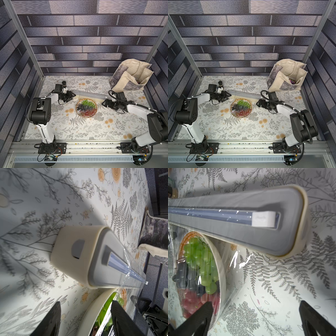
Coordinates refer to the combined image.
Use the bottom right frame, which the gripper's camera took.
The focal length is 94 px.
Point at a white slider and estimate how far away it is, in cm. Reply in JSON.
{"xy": [264, 218], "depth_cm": 7.6}
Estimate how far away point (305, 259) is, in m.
0.118
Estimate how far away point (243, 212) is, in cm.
9.1
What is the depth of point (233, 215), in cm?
9.9
